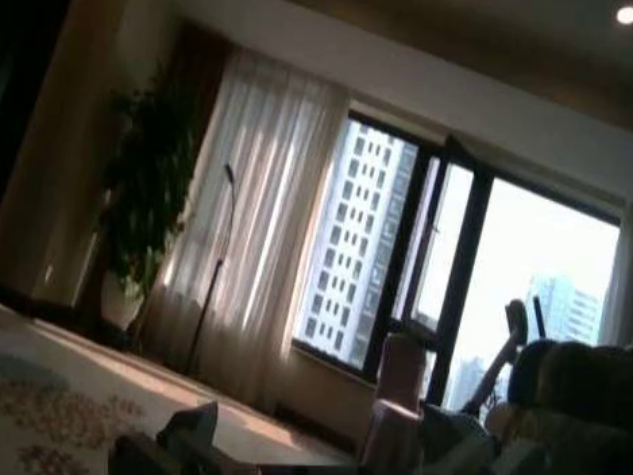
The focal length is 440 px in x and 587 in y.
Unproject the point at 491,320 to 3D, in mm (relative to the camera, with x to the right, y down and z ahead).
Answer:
(1523, 545, 3851)

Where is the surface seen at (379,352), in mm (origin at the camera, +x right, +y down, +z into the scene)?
(554, 766, 3865)

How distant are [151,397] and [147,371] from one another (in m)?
0.59

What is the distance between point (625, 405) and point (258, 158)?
120.03 inches

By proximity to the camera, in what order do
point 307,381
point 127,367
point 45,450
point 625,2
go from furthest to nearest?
1. point 307,381
2. point 127,367
3. point 625,2
4. point 45,450

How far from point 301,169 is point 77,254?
1910 millimetres

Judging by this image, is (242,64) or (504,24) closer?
(504,24)

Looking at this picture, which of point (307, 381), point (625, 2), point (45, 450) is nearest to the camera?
point (45, 450)

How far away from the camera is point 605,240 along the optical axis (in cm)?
389.0

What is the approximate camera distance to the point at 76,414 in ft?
5.37

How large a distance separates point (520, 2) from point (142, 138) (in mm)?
2611

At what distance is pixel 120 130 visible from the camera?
135.51 inches

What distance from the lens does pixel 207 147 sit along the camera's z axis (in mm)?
4009

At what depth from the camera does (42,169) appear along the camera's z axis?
3004mm

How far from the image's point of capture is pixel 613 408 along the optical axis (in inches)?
67.24

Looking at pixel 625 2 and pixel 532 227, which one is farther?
pixel 532 227

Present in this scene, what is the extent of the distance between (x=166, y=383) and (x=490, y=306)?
8.992ft

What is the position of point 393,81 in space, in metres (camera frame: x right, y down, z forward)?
(0.599, -0.920, 3.536)

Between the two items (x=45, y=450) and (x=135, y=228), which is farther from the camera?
(x=135, y=228)

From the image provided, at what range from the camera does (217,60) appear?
159.21 inches

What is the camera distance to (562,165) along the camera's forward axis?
11.751 feet

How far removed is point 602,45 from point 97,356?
11.116 feet

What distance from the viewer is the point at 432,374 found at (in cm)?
377.1
